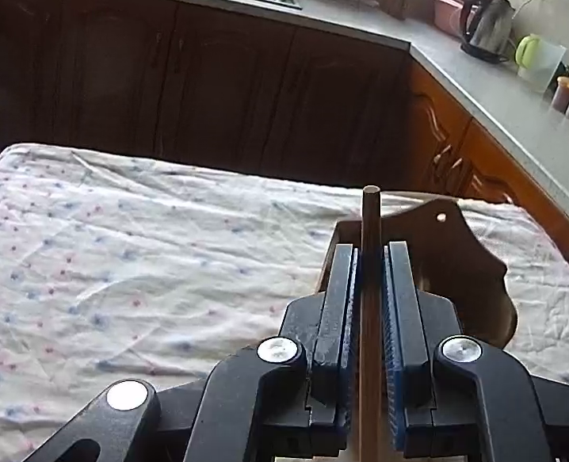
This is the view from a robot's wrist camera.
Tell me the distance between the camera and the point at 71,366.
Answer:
around 0.364 m
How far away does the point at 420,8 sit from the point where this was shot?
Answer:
around 1.706 m
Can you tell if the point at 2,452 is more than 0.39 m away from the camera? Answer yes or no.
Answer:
no
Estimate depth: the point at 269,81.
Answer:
around 1.411 m
